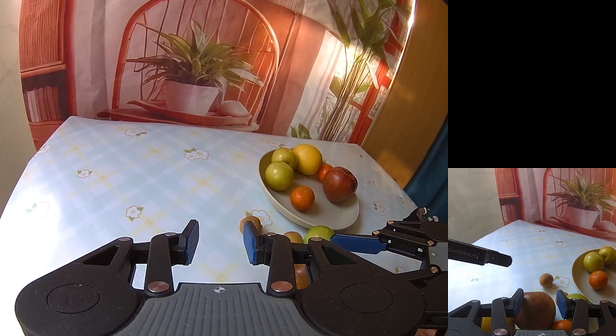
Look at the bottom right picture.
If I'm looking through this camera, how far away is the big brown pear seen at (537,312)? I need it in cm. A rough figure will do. Roughly 12 cm.
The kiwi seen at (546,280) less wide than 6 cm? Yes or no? Yes.
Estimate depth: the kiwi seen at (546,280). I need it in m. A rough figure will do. Roughly 0.25 m.
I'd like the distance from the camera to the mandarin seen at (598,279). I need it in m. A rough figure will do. Roughly 0.23 m.
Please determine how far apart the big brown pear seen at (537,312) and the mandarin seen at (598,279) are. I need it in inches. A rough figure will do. Roughly 6 in.
